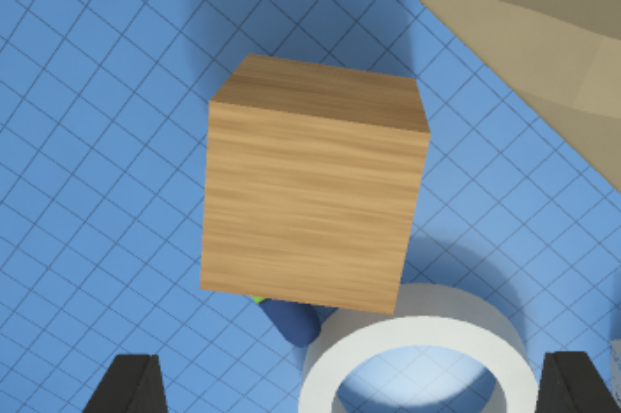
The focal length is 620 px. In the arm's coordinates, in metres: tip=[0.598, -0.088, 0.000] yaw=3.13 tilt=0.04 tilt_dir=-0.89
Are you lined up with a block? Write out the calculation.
Block: at (311, 182)
Going straight down, the gripper lands at: (359, 179)
Gap right in the image ≈ -0.014 m
Gap up in the image ≈ -0.001 m
Image right, in the arm's axes = (cos(yaw), sin(yaw)) = (cos(3.13), sin(3.13)) = (-1.000, 0.012)
Image up, in the arm's axes = (-sin(yaw), cos(yaw)) = (-0.012, -1.000)
Move = gap right * image right + gap up * image up = -0.014 * (-1.000, 0.012) + (-0.001) * (-0.012, -1.000) = (0.014, 0.001) m
New position = tip + move = (0.598, -0.088) + (0.014, 0.001) = (0.612, -0.087) m
Length of the move = sqrt(0.014^2 + 0.001^2) = 0.014 m
Lined up (within 0.02 m)? 0.014 < 0.02, so yes
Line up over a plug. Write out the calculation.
Plug: at (291, 320)
Going straight down, the gripper lands at: (359, 179)
Gap right in the image ≈ -0.028 m
Gap up in the image ≈ -0.083 m
Image right, in the arm's axes = (cos(yaw), sin(yaw)) = (cos(3.13), sin(3.13)) = (-1.000, 0.012)
Image up, in the arm's axes = (-sin(yaw), cos(yaw)) = (-0.012, -1.000)
Move = gap right * image right + gap up * image up = -0.028 * (-1.000, 0.012) + (-0.083) * (-0.012, -1.000) = (0.029, 0.083) m
New position = tip + move = (0.598, -0.088) + (0.029, 0.083) = (0.627, -0.005) m
Length of the move = sqrt(0.029^2 + 0.083^2) = 0.088 m
Lined up to begin with (within 0.02 m)? 0.088 >= 0.02, so no
